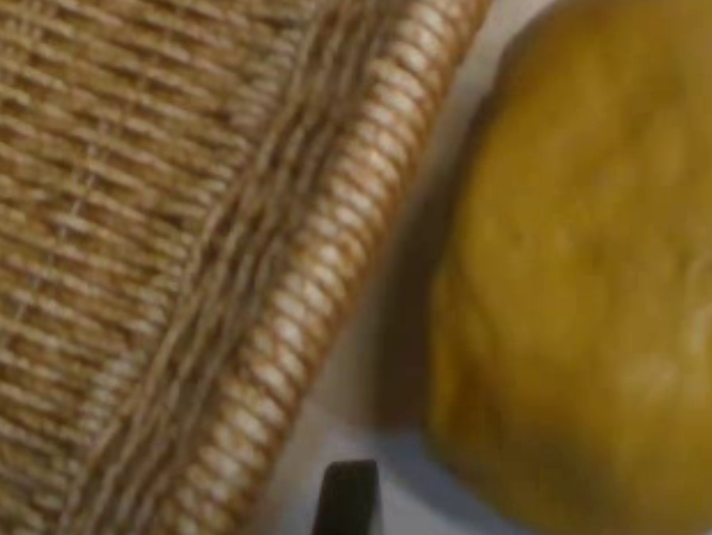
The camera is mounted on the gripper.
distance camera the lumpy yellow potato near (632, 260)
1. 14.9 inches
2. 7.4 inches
2
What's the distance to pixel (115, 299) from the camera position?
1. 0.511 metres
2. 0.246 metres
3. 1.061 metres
2
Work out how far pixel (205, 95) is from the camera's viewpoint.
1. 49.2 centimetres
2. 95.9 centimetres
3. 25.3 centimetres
3
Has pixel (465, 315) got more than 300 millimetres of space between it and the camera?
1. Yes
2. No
2
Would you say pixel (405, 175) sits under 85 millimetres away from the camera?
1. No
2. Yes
1
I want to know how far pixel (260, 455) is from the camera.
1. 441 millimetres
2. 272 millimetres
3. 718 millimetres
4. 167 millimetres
4
